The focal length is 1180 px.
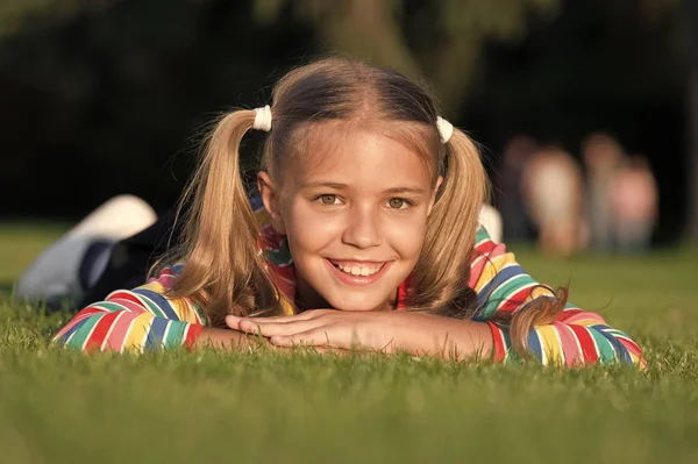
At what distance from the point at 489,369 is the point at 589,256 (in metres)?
17.4

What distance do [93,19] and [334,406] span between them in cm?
2644

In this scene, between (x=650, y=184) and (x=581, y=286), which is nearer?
(x=581, y=286)

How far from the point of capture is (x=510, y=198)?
2559 centimetres

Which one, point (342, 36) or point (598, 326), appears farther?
point (342, 36)

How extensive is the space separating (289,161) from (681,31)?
20857 millimetres

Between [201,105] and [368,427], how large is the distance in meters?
31.0

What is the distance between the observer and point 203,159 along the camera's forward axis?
192 inches

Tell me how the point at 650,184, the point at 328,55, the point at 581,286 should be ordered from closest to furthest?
the point at 328,55 < the point at 581,286 < the point at 650,184

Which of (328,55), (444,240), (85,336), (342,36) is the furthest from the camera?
(342,36)

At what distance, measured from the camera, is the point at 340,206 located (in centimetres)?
436

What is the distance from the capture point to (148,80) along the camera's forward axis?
32.9m

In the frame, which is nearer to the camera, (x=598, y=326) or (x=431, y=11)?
(x=598, y=326)

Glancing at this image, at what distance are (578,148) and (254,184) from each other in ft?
93.0

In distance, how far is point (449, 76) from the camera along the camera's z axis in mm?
22984

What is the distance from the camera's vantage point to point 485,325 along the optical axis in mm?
4320

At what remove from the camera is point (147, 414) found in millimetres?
2830

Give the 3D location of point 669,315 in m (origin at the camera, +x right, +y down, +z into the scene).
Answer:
(2.17, 0.57, 7.96)

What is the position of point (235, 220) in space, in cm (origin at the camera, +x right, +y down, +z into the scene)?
(-46, -5, 473)

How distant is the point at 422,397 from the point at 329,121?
1.57 m

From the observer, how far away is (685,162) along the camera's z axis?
33500 millimetres

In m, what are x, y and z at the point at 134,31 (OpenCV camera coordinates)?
(-5.09, -4.75, 27.98)

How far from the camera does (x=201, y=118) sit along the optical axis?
3238 centimetres
